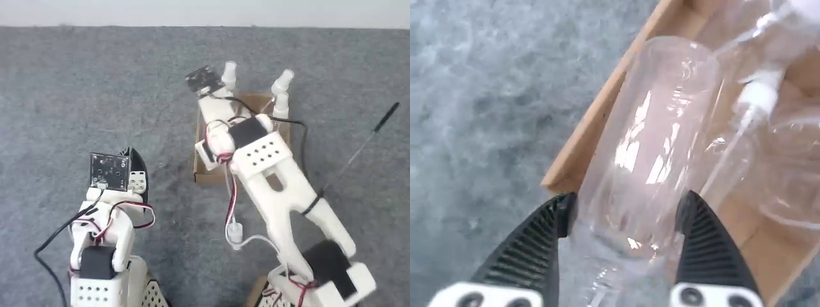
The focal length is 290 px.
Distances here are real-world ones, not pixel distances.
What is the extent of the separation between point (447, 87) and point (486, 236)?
11.3cm

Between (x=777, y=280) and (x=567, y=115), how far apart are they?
0.178 m

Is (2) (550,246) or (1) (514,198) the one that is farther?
(1) (514,198)

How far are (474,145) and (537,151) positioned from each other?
1.80 inches

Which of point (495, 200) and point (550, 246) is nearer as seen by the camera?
point (550, 246)

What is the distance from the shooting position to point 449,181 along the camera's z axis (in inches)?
8.45

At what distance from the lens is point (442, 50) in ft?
0.682

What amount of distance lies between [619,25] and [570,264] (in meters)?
0.182

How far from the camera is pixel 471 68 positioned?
0.686 ft

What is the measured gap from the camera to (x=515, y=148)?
0.213 metres

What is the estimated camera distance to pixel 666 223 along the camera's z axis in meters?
0.131

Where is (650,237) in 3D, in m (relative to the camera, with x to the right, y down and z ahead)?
(0.014, 0.038, 0.131)

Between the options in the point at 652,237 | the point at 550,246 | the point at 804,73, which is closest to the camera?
the point at 550,246

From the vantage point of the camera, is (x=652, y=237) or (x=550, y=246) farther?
(x=652, y=237)

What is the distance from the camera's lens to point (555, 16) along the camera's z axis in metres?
0.208

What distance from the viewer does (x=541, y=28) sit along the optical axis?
20.8 centimetres

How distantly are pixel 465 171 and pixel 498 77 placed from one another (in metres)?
0.074

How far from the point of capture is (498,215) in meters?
0.217

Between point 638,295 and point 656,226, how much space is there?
119 mm

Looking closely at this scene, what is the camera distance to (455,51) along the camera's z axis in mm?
208

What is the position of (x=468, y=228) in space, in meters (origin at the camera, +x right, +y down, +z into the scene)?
(-0.114, 0.055, 0.217)

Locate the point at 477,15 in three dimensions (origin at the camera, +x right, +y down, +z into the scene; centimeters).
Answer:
(-10.2, -9.9, 20.7)

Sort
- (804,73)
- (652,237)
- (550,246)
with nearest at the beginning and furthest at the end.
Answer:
(550,246)
(652,237)
(804,73)
